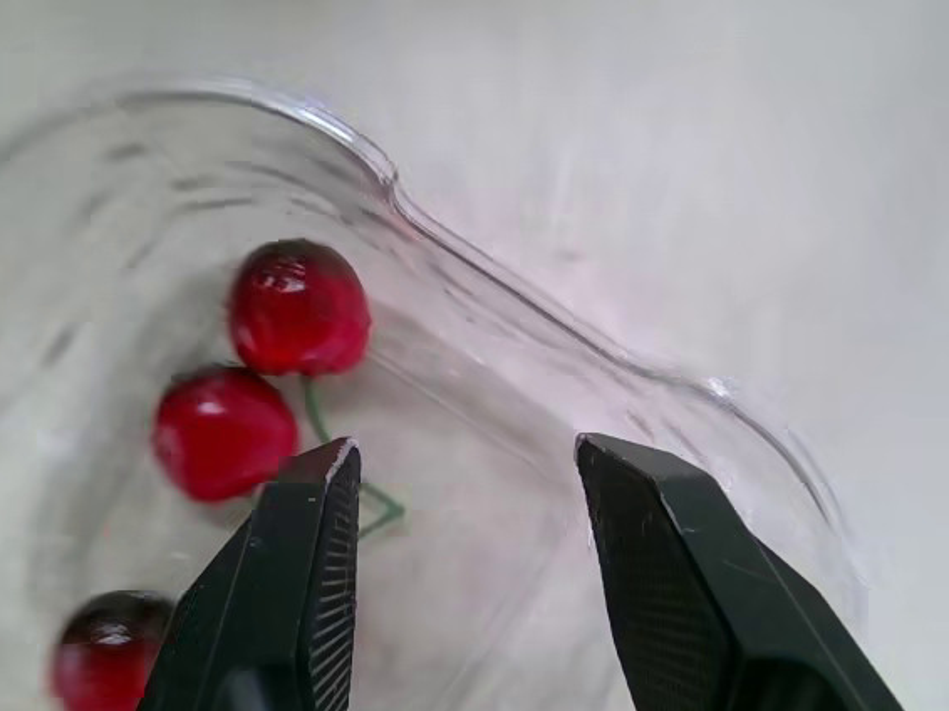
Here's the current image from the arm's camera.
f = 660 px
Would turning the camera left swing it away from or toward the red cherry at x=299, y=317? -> Toward
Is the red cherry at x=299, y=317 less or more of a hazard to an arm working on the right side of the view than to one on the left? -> Less
